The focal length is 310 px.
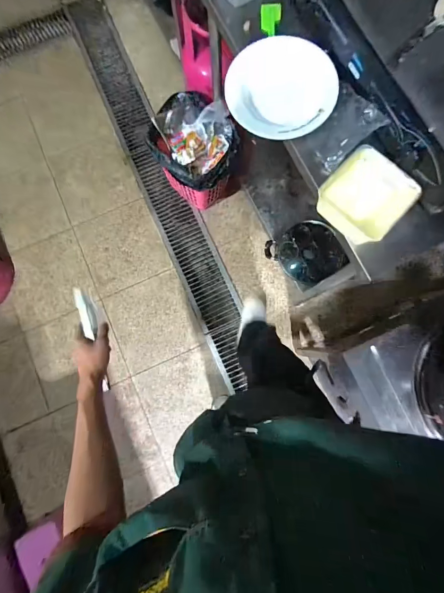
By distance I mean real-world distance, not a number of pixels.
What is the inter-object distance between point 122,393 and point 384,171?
1.319m

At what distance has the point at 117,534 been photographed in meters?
0.295

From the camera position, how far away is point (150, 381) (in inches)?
57.12

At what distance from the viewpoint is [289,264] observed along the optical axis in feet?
4.514

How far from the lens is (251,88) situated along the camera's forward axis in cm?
70.2

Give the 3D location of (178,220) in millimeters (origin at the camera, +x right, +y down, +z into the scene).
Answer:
(-228, -396, 1624)

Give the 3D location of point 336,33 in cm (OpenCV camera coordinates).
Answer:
(24.3, -55.8, 66.0)

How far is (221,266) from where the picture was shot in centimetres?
154.2

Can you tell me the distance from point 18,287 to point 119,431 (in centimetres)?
86.0

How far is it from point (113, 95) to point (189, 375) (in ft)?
5.044

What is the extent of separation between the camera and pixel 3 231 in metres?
1.538

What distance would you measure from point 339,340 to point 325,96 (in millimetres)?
789

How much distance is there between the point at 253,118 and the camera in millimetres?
699

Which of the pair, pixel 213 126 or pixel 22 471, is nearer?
pixel 213 126

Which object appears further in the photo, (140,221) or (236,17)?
(140,221)

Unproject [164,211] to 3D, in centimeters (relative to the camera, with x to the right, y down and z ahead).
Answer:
(-29.6, -43.4, 159.4)

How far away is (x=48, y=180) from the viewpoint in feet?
5.280

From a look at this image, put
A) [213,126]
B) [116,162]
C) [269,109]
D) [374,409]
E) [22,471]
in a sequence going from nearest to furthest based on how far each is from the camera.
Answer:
[269,109] < [374,409] < [213,126] < [22,471] < [116,162]

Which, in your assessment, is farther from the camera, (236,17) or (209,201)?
(209,201)

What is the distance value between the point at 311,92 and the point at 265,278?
3.026 feet

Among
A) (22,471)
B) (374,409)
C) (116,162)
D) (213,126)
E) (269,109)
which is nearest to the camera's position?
(269,109)

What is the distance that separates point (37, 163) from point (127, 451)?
152.0 centimetres

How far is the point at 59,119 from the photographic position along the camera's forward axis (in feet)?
5.617
